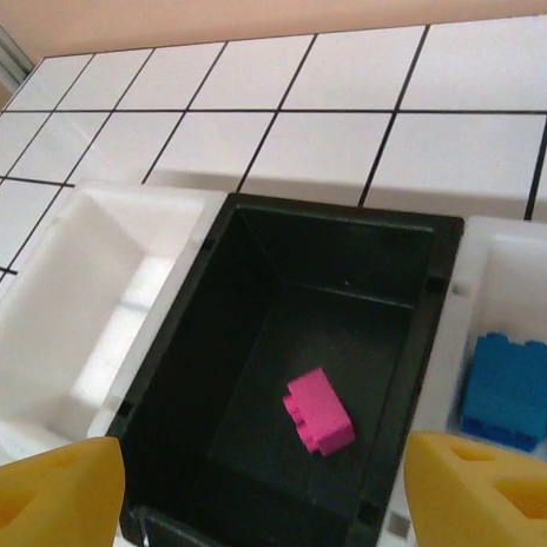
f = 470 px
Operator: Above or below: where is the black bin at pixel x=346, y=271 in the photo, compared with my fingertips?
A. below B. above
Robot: B
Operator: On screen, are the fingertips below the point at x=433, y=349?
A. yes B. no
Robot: A
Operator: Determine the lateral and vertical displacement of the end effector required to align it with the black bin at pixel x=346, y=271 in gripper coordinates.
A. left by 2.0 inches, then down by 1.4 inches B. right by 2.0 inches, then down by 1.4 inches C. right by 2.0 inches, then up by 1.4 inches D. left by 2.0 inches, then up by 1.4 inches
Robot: B
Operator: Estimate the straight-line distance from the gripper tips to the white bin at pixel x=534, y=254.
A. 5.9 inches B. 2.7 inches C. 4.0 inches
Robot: A
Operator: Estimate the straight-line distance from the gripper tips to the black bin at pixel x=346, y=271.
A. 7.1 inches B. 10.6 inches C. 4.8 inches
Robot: A
